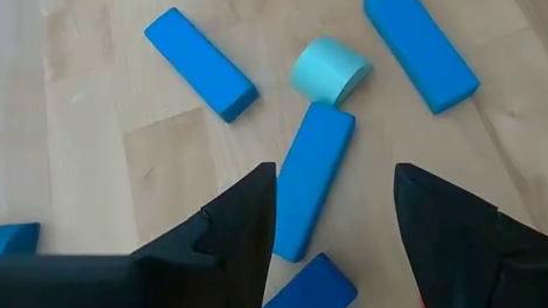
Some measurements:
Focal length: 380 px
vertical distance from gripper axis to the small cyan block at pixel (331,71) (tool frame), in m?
Up: 0.014m.
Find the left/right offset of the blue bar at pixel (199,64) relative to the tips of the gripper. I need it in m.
Left: 0.067m.
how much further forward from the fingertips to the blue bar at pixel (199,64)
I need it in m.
0.107m.
